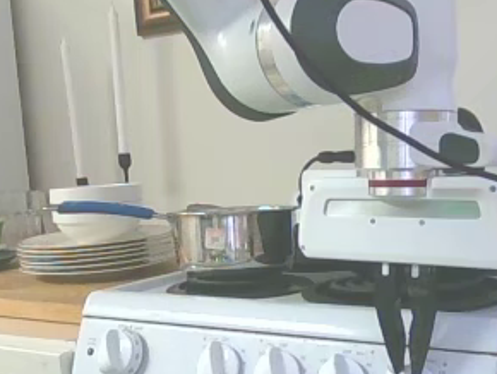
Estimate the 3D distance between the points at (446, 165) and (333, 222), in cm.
12.1
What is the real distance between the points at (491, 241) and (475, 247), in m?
0.013
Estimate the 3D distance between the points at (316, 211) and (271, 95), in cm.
12.6
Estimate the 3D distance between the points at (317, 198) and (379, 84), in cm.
14.1
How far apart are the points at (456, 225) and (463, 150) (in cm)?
6.2
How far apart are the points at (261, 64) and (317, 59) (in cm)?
5.7
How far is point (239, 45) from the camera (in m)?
0.526
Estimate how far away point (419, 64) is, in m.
0.510
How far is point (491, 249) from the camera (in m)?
0.526
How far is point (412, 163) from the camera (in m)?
0.533
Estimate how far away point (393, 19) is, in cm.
48.4
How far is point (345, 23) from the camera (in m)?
0.466
